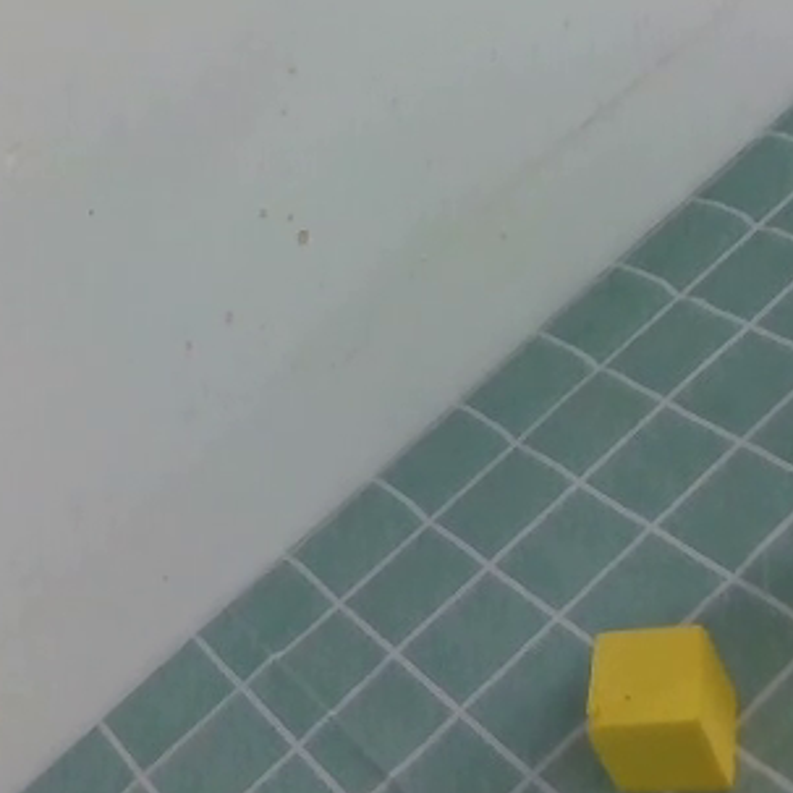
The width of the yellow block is 4.8 cm.
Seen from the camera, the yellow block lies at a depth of 48.6 cm.
